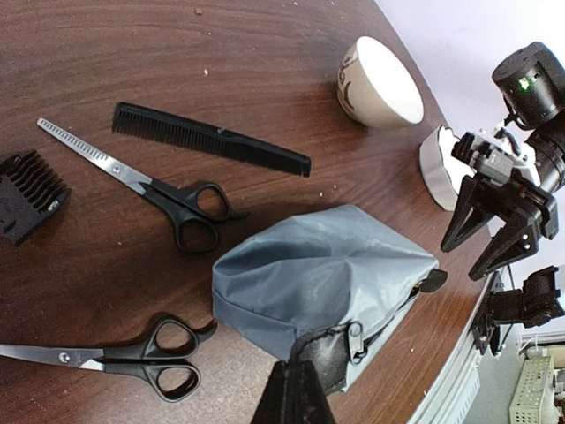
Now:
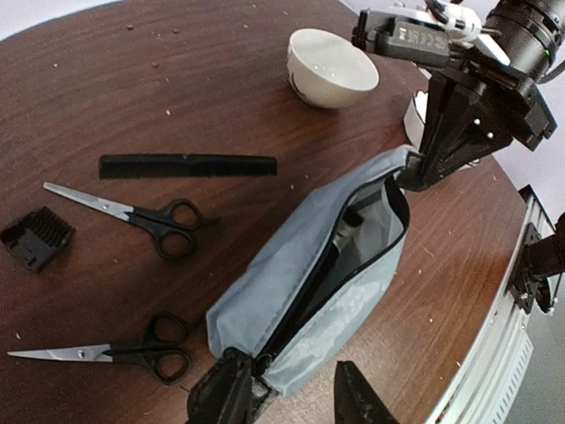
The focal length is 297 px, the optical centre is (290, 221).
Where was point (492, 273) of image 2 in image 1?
[462, 312]
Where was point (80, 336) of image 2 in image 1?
[63, 334]
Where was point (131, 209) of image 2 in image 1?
[149, 181]
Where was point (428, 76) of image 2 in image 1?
[442, 108]
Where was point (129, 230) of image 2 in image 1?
[141, 207]
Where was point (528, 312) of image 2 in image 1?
[482, 353]
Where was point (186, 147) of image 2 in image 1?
[221, 119]
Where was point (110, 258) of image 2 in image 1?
[113, 238]
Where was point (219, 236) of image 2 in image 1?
[244, 235]
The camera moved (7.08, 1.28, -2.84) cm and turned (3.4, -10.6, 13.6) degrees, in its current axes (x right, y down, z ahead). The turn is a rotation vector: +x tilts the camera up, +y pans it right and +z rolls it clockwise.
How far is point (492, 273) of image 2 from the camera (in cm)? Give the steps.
In image 1: (462, 312)
Lens distortion: too large to triangulate
Depth by eye ≈ 35.5 cm
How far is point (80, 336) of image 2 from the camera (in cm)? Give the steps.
In image 1: (63, 334)
Lens distortion: too large to triangulate
Depth by eye ≈ 17.2 cm
